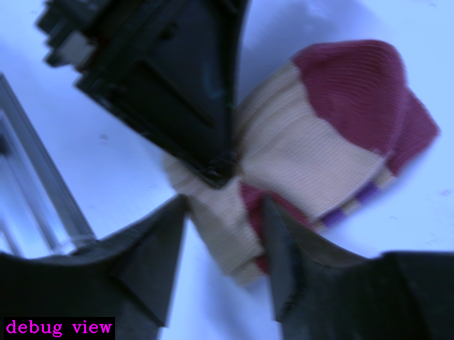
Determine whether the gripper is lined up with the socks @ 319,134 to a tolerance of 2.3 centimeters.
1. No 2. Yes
1

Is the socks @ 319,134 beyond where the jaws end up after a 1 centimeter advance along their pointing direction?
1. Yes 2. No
1

